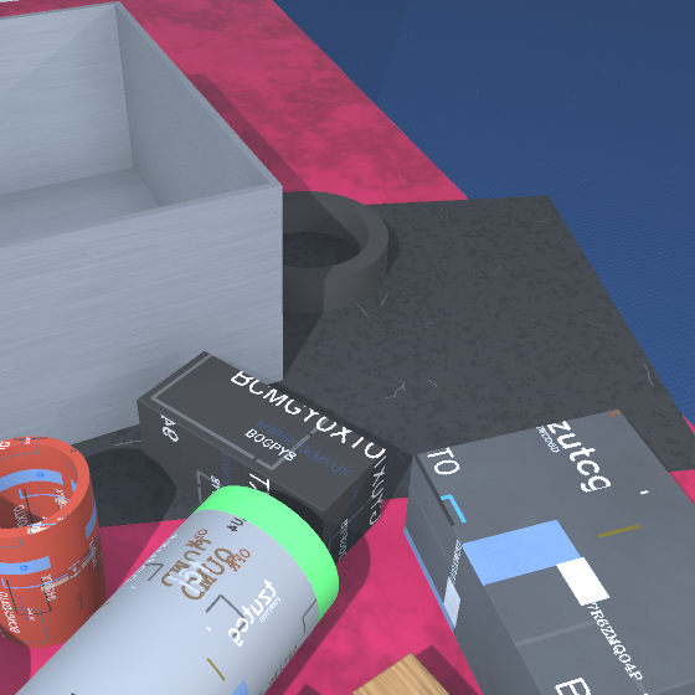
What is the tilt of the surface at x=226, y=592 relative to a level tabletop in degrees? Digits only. 22
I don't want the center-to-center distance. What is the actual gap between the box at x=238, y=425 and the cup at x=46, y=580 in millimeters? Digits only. 53
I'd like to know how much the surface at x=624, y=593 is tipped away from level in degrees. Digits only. 0
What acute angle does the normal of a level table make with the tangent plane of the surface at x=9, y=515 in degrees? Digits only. 1
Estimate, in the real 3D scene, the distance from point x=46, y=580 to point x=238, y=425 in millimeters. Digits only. 107
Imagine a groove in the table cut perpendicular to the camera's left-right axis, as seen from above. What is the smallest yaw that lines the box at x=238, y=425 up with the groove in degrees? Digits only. 56
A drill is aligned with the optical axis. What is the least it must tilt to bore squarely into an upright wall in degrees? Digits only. 40
